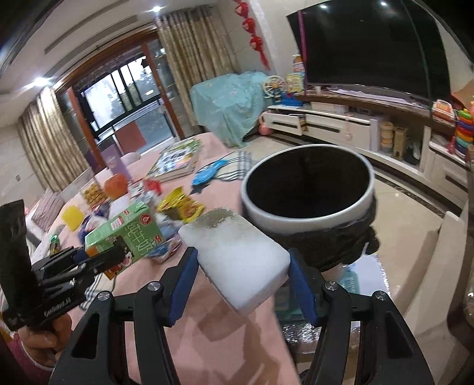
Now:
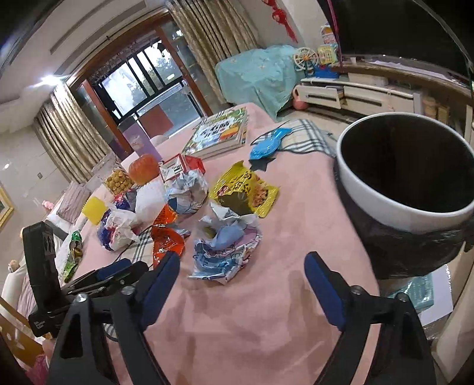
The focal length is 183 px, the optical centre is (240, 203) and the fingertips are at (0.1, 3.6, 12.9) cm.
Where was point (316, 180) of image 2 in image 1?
[231, 201]
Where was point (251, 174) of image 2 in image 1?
[184, 196]
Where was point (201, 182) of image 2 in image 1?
[155, 200]
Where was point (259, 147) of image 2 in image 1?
[200, 175]
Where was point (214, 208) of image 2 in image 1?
[157, 216]
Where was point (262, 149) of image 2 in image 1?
[201, 177]
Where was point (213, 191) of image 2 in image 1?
[160, 206]
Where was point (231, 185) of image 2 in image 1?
[171, 202]
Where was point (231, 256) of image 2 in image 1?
[164, 245]
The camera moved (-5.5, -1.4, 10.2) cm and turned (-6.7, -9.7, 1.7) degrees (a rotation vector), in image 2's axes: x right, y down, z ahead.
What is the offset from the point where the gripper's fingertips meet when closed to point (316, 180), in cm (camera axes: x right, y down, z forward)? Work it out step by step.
Same point in image 1: (231, 201)
Lens distortion: too large to triangulate
Depth by eye ≈ 19.6 cm
Right of the camera ≈ 8.7 cm
Down from the camera ≈ -2.7 cm
Offset = (right, down, depth) - fingertips = (8.7, -2.7, 19.6) - (0.1, 3.6, 12.9) = (8.6, -6.3, 6.7) cm
Would the fingertips close on that exact spot? no
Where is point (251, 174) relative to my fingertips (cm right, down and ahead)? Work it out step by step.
Same point in image 1: (184, 196)
Lens distortion: too large to triangulate
Depth by eye ≈ 19.5 cm
Right of the camera = (x - centre x) × depth / focal length = (251 - 240) × 19.5 / 183 = 1.2 cm
Down from the camera = (y - centre y) × depth / focal length = (174 - 203) × 19.5 / 183 = -3.1 cm
Offset = (right, down, depth) - fingertips = (1.2, -3.1, 19.5) - (0.1, 3.6, 12.9) = (1.1, -6.7, 6.6) cm
Would the fingertips close on that exact spot? no
